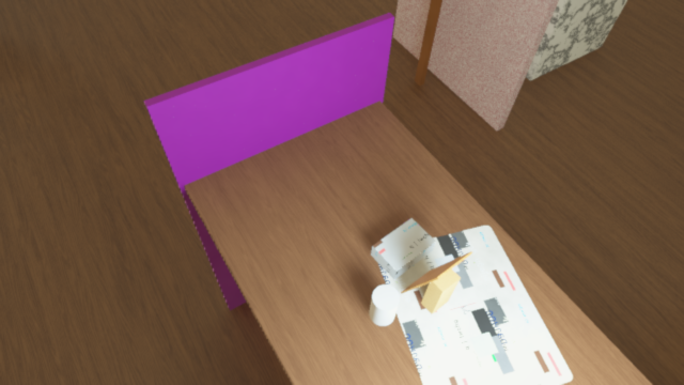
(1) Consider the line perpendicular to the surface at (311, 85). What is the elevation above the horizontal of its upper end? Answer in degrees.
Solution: Approx. 0 deg.
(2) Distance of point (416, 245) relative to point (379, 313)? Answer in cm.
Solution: Approx. 18.8 cm.
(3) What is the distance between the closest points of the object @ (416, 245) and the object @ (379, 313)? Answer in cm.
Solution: Approx. 5.5 cm.
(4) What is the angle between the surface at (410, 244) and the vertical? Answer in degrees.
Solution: Approx. 90 deg.
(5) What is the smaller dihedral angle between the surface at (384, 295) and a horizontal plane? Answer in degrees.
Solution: Approx. 0 deg.
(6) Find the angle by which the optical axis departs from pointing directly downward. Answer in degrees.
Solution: Approx. 36 deg.
